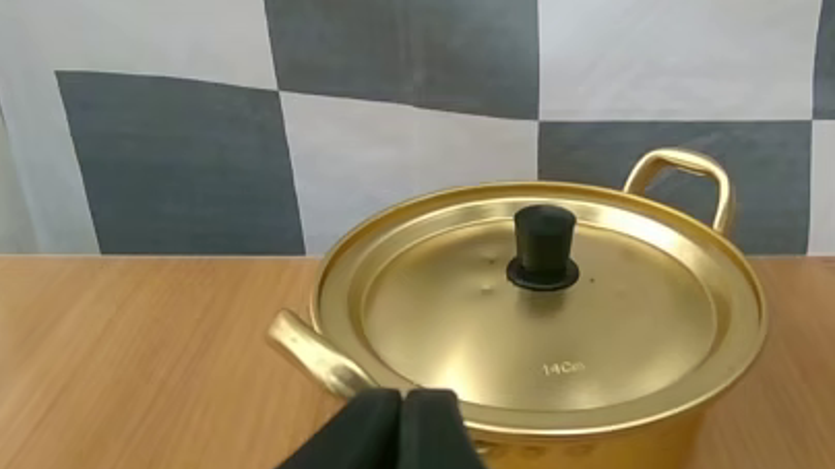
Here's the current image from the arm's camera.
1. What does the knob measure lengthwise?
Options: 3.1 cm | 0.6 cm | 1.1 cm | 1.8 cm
3.1 cm
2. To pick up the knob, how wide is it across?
2.0 cm
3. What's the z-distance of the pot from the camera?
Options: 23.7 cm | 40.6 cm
23.7 cm
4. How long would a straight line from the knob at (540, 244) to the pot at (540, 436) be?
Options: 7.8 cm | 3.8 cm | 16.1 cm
7.8 cm
